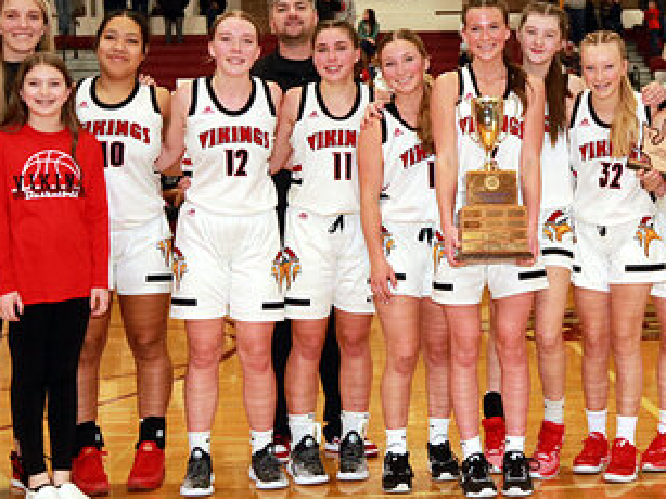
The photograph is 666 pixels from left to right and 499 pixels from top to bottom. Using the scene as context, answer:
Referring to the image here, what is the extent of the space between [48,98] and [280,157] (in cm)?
90

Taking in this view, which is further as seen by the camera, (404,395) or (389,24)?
(389,24)

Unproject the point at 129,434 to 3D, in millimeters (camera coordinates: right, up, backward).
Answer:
(-969, -894, -6198)

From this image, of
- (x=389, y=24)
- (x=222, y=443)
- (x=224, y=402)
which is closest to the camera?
(x=222, y=443)

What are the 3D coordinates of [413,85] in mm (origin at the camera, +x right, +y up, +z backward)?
(307, 623, -4689)

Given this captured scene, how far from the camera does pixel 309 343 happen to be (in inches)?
190

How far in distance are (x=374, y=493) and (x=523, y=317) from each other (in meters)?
0.89

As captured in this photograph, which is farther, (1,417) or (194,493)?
(1,417)

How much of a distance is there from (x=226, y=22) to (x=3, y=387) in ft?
12.3

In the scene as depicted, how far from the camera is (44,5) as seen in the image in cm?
499

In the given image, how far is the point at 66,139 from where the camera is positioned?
461 cm

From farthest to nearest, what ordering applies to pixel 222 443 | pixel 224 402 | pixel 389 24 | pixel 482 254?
1. pixel 389 24
2. pixel 224 402
3. pixel 222 443
4. pixel 482 254

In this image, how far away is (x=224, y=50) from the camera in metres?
4.77

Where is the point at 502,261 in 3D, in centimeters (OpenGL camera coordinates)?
(61, -4, -440)

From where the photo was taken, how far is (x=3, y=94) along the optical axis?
4.77m

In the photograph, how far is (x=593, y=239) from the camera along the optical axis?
4.71m

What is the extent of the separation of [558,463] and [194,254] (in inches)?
64.8

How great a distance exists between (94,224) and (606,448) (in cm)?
217

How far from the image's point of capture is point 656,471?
487 cm

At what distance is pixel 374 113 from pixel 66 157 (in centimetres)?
111

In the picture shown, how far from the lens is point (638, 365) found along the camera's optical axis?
4758mm

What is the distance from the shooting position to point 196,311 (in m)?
4.79

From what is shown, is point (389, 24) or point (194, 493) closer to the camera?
point (194, 493)
